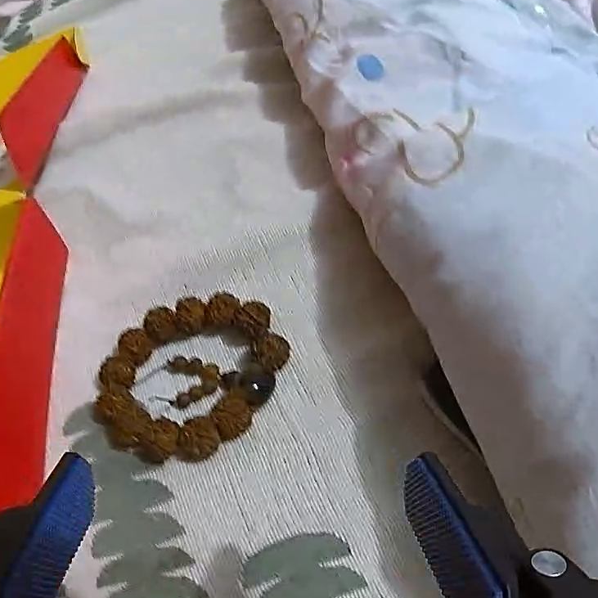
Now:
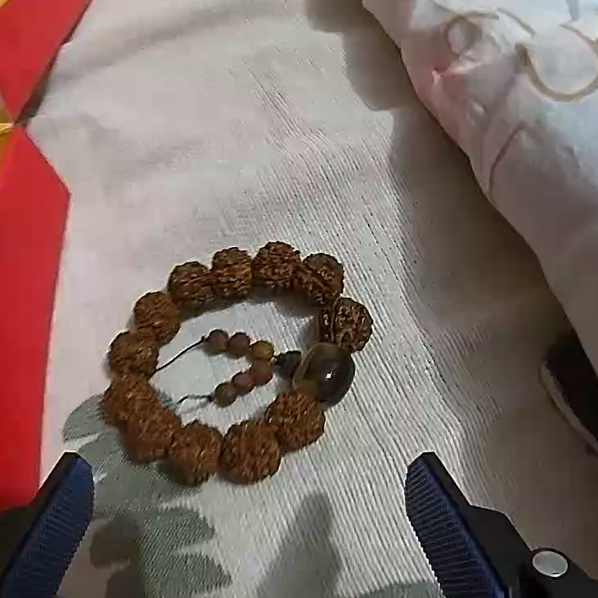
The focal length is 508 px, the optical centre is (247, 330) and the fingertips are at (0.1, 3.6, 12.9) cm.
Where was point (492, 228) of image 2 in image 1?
[384, 277]
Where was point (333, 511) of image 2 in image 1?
[259, 483]
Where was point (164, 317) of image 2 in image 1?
[140, 346]
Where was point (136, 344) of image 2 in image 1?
[119, 364]
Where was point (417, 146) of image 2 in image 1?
[331, 215]
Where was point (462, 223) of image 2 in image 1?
[361, 271]
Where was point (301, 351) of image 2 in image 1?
[239, 371]
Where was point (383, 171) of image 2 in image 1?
[304, 238]
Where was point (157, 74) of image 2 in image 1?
[139, 154]
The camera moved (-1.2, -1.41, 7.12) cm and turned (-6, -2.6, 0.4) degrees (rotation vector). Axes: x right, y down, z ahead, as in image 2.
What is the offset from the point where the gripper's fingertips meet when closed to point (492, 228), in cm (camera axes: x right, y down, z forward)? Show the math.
Same point in image 1: (384, 277)
Lens distortion: too large to triangulate
Depth by eye: about 18.0 cm
Right of the camera: about 9.6 cm
Down from the camera: about -4.0 cm
Offset = (right, down, depth) - fingertips = (9.6, -4.0, 18.0) - (0.1, 3.6, 12.9) = (9.5, -7.6, 5.1) cm
Would the fingertips close on that exact spot? no
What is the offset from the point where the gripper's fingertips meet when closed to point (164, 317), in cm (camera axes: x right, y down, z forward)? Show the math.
Same point in image 1: (140, 346)
Lens distortion: small
Without the rotation = (140, 346) rotated by (6, 2.6, -0.4) degrees = (164, 293)
Parallax in y = 293 - 317 = -24 px
Pixels from centre = 293 - 330 = -37 px
Depth = (focal length * move down - pixels from centre * move ahead) / parallax = (508 * (-1.41) - (-37) * 7.12) / (-24) = (-716.28 - (-263.44)) / (-24) = -452.84 / (-24) = 18.9 cm
Right of the camera = (x - centre x) * depth / focal length = (164 - 247) * 18.9 / 508 = -3.1 cm
Down from the camera = (y - centre y) * depth / focal length = (317 - 330) * 18.9 / 508 = -0.5 cm
Offset = (right, down, depth) - fingertips = (-3.1, -0.5, 18.9) - (0.1, 3.6, 12.9) = (-3.2, -4.1, 6.0) cm
Would the fingertips close on that exact spot? no
